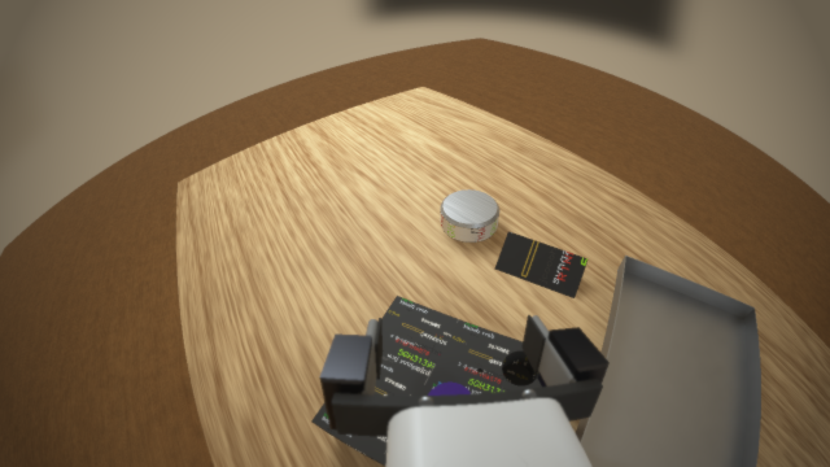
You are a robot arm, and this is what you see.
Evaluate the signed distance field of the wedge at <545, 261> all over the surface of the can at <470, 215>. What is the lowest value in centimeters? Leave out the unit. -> 3
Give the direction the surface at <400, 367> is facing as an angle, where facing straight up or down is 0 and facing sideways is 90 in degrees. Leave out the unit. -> 0
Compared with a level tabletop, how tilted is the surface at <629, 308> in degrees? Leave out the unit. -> 0
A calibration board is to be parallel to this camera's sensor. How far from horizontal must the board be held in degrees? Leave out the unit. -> 46
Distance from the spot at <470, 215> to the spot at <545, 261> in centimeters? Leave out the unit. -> 12
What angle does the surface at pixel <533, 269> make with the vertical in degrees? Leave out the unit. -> 52
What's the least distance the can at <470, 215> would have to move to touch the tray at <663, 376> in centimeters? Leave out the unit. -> 19
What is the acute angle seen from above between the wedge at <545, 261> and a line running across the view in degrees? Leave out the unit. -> 31
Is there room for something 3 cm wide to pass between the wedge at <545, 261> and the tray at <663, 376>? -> Yes
